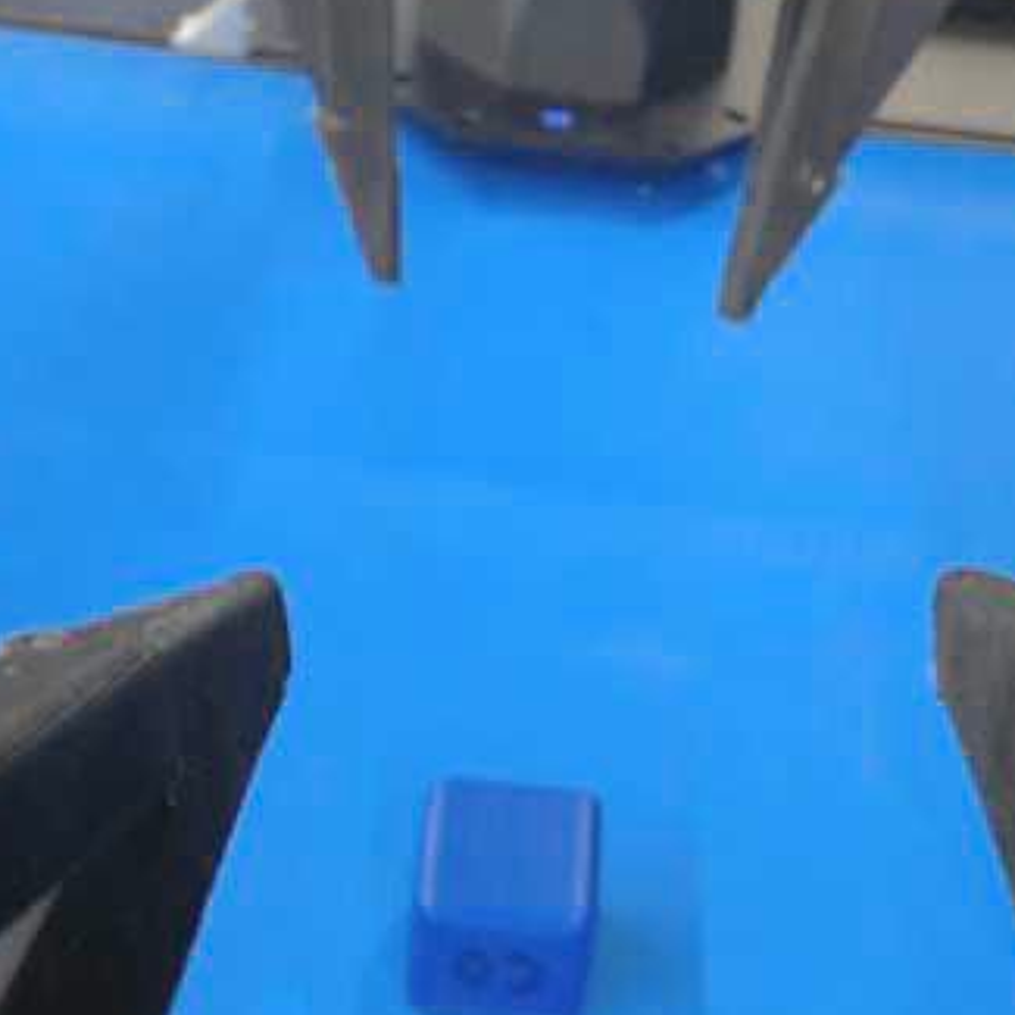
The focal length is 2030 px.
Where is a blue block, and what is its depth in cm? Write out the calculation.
Position in the image: (507, 910)
Edges: (415, 894), (596, 910)
Apparent span = sqrt((596 - 415)^2 + (910 - 894)^2) = 182 px
True span: about 3.9 cm
Depth = focal length * true span / apparent span = 2030 * 3.9 / 182 = 43.5 cm
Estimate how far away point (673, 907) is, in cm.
49.4
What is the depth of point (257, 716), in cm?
15.2
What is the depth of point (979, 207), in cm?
77.0
